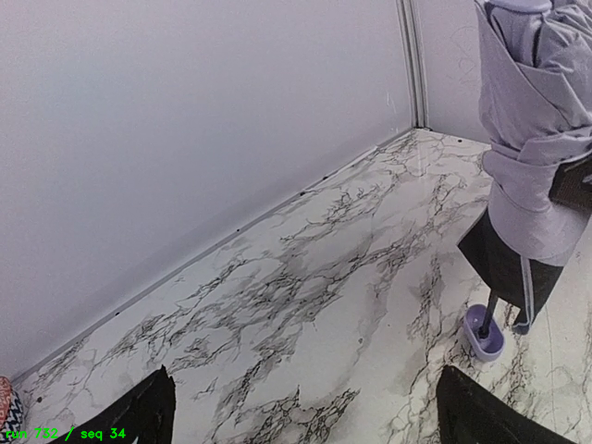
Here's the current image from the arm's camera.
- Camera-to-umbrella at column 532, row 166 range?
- 94 mm.
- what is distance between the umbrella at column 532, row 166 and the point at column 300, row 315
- 292 mm.
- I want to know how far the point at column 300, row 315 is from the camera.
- 344 mm.
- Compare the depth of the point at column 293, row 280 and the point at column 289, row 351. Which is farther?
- The point at column 293, row 280.
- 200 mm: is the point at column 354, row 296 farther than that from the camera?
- Yes.
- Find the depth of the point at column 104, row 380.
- 313 mm.
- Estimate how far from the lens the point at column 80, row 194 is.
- 363 mm.
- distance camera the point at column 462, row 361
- 248 mm.
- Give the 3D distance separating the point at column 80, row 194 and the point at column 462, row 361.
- 507 mm.
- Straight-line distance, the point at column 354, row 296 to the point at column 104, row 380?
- 335 mm.
